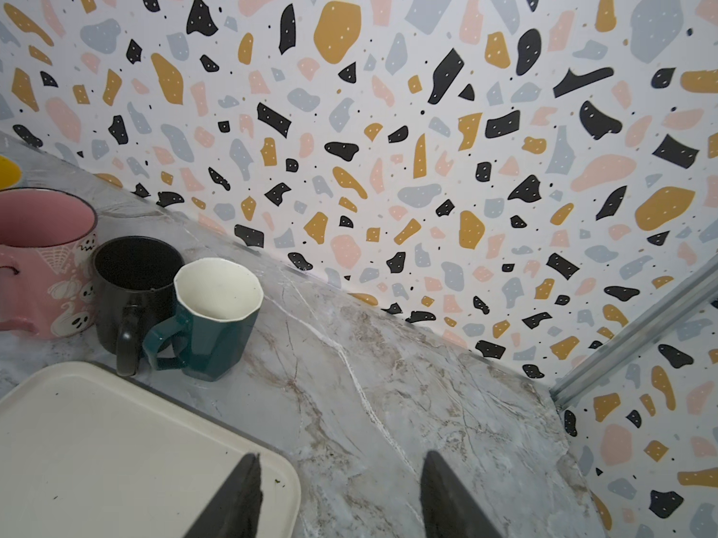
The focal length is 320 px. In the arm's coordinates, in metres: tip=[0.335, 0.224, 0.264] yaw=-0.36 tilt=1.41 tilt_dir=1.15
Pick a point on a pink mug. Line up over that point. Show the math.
Pink mug: pixel (33, 259)
Going straight down, the gripper lands: below the picture
Offset right in the picture: about -0.221 m
Offset up in the picture: about 0.182 m
Picture right, in the arm's axes = (cos(yaw), sin(yaw)) = (cos(-0.36), sin(-0.36)) = (0.936, -0.352)
Picture up, in the arm's axes = (-sin(yaw), cos(yaw)) = (0.352, 0.936)
Move = offset right * picture right + offset up * picture up = -0.221 * (0.936, -0.352) + 0.182 * (0.352, 0.936) = (-0.143, 0.248) m
Goal = tip + move = (0.335, 0.224) + (-0.143, 0.248) = (0.192, 0.472) m
Length of the move = sqrt((-0.143)^2 + 0.248^2) = 0.286 m
Already lined up (within 0.02 m)? 0.286 >= 0.02, so no
